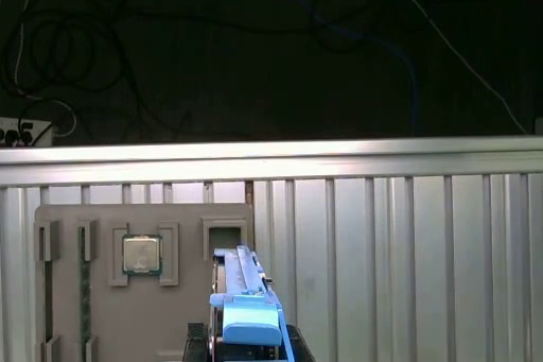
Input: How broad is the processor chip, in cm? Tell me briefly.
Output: The processor chip measures 3.4 cm across.
